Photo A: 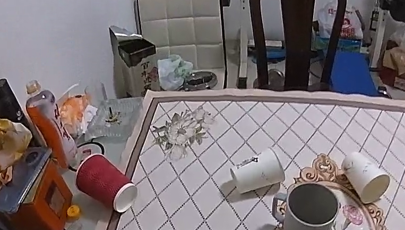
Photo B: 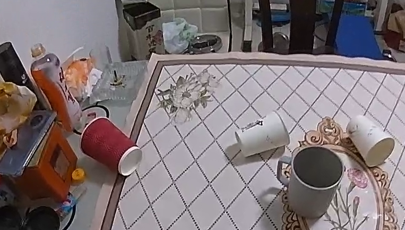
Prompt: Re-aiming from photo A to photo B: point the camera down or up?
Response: Down.

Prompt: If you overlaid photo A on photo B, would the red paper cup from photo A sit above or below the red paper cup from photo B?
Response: Below.

